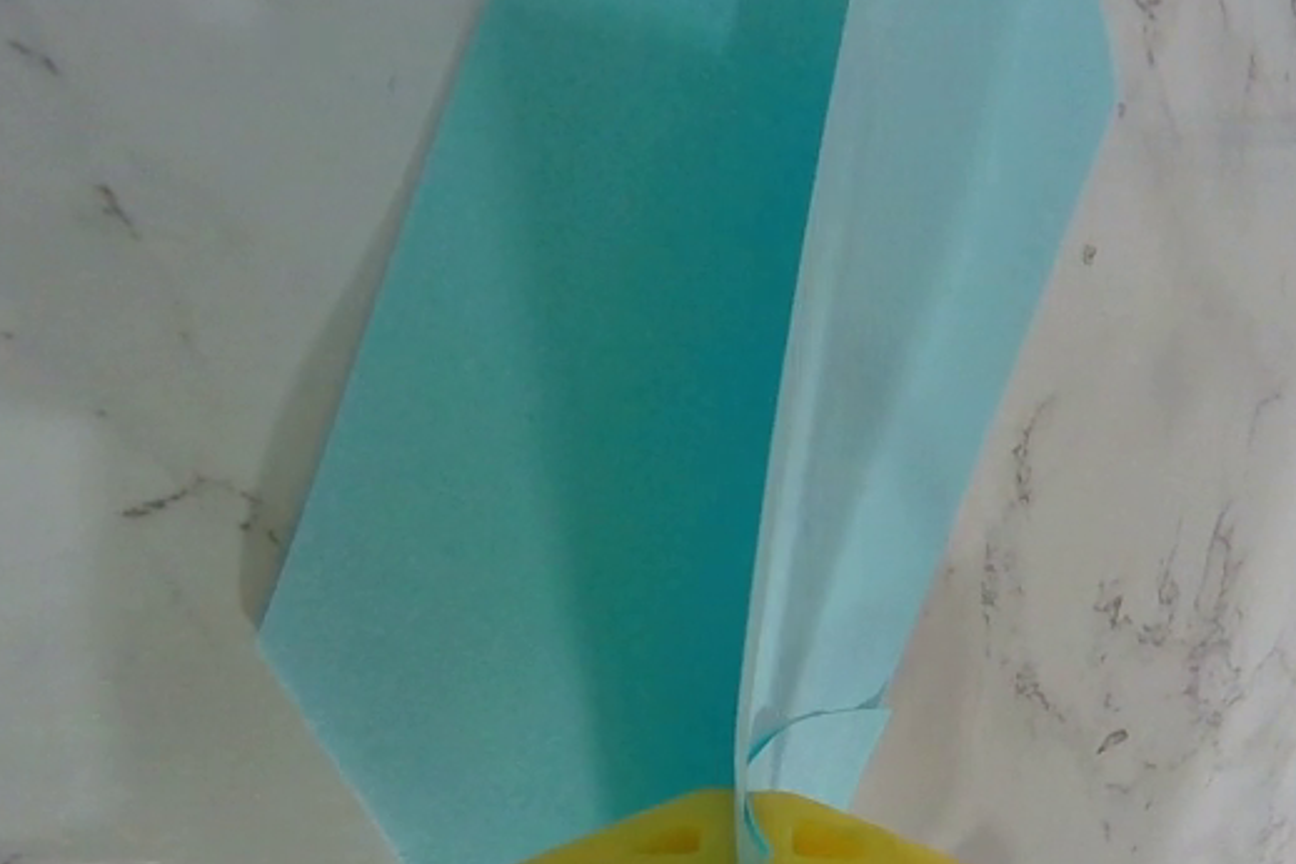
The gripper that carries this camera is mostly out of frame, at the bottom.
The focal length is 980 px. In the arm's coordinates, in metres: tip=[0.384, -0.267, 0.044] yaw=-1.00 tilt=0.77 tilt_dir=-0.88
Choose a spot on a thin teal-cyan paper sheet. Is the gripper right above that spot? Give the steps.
Thin teal-cyan paper sheet: at (540, 395)
Where the gripper would land: (574, 717)
Gap right in the image ~ 0.000 m
Gap up in the image ~ 0.039 m
Image right, in the arm's axes = (cos(yaw), sin(yaw)) = (cos(-1.00), sin(-1.00)) = (0.540, -0.841)
Image up, in the arm's axes = (-sin(yaw), cos(yaw)) = (0.841, 0.540)
Move = gap right * image right + gap up * image up = 0.000 * (0.540, -0.841) + 0.039 * (0.841, 0.540) = (0.033, 0.021) m
Target = tip + move = (0.384, -0.267) + (0.033, 0.021) = (0.417, -0.246) m
Length of the move = sqrt(0.033**2 + 0.021**2) = 0.039 m
Lined up (within 0.02 m)? 0.039 >= 0.02, so no
